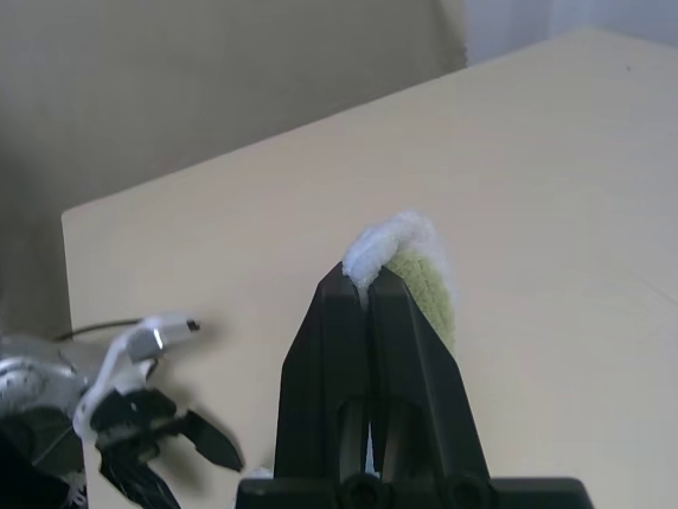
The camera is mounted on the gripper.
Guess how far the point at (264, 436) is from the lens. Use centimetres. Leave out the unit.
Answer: 43.0
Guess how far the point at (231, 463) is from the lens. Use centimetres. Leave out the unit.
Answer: 41.0
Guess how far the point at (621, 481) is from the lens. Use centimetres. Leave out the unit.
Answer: 36.0
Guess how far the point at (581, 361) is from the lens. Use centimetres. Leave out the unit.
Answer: 43.9
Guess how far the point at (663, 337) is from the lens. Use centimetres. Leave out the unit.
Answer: 44.3
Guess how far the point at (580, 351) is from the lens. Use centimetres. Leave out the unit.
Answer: 44.7
